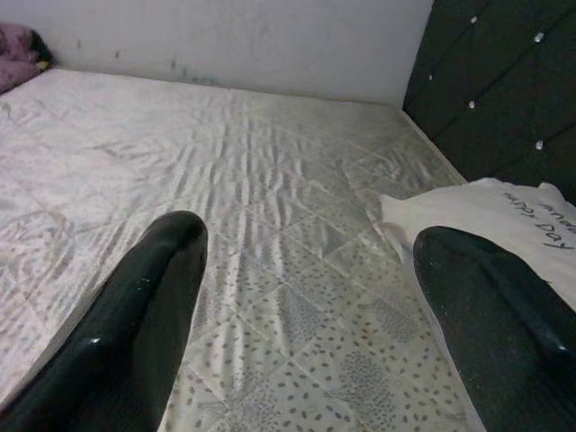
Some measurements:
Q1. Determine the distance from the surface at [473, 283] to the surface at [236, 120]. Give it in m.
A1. 1.077m

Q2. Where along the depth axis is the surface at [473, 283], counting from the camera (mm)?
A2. 77mm

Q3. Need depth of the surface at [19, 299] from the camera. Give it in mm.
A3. 492mm

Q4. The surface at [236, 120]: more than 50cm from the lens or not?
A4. yes

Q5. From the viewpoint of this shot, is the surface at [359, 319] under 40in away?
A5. yes

